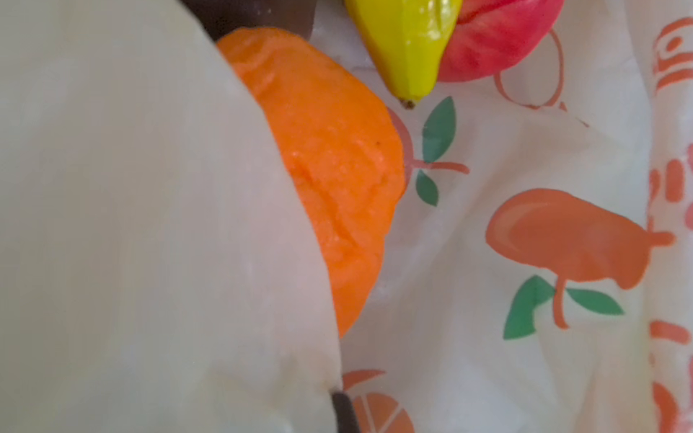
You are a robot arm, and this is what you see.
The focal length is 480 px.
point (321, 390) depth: 0.09 m
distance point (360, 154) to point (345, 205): 0.01 m
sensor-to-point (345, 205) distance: 0.10 m
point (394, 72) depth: 0.11 m
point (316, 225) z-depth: 0.10 m
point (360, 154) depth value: 0.11 m
